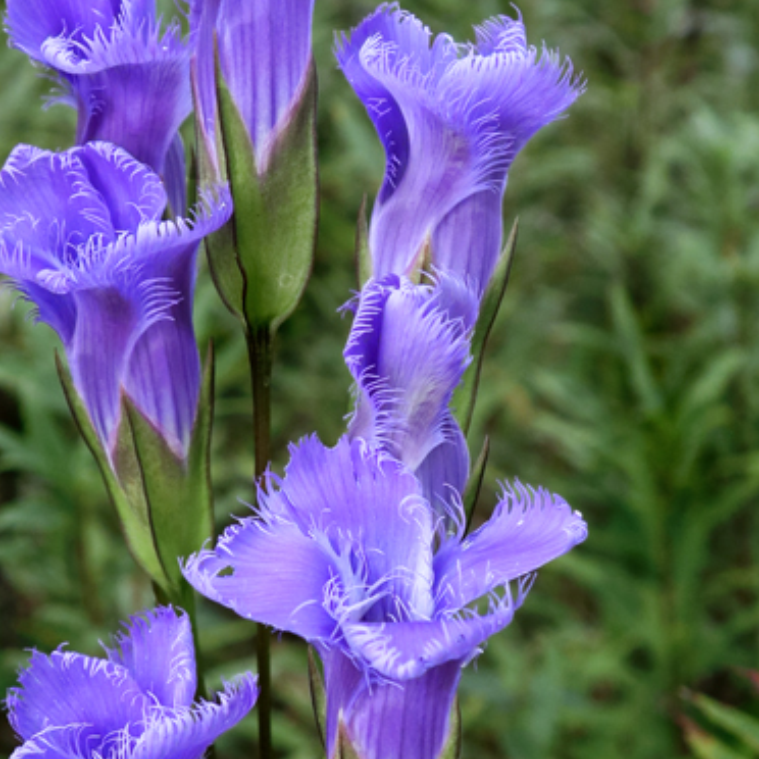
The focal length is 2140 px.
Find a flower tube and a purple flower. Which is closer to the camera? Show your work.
Flower tube: at (247, 21), depth ≈ 20.3 cm
Purple flower: at (380, 596), depth ≈ 18.3 cm
Compare the depths: 18.3 < 20.3
Closer: purple flower
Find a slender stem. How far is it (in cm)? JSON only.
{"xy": [266, 684], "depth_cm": 20.8}
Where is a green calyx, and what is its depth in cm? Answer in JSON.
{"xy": [268, 215], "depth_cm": 20.6}
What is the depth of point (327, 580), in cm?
18.4
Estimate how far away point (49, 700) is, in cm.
19.2
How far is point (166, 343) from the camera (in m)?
0.209
